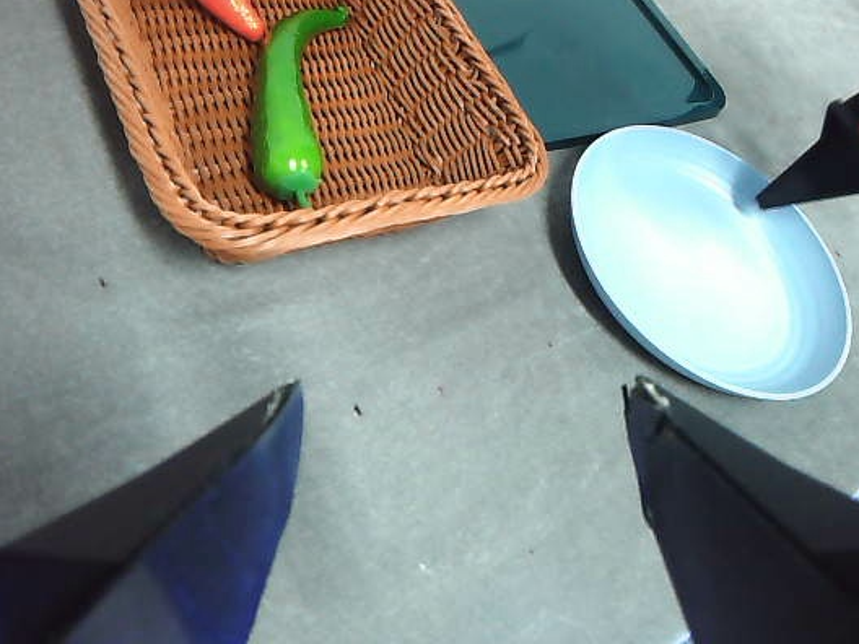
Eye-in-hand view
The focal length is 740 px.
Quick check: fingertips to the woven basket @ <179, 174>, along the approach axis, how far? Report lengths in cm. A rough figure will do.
around 17 centimetres

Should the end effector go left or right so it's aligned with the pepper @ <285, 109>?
left

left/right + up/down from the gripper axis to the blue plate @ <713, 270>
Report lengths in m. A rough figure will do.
0.16 metres to the right, then 0.10 metres down

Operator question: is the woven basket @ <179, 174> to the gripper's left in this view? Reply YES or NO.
YES

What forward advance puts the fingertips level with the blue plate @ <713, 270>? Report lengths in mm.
around 328 millimetres

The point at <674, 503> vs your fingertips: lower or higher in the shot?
lower

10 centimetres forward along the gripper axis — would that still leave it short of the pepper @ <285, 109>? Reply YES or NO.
YES

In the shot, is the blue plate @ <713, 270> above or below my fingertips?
above

